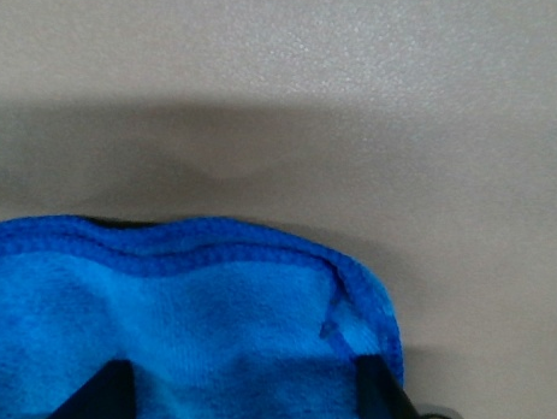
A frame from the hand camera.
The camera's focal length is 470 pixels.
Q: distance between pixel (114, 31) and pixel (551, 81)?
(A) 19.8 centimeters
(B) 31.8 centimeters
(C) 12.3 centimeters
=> C
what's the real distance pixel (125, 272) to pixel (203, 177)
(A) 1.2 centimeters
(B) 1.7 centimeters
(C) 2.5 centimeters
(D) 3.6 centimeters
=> D
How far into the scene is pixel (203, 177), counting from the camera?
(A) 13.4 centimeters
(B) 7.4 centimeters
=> A
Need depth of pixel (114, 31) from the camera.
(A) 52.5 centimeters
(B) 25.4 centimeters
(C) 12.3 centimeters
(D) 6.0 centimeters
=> C
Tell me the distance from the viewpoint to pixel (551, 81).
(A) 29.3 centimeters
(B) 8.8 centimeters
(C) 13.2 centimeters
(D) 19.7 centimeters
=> C
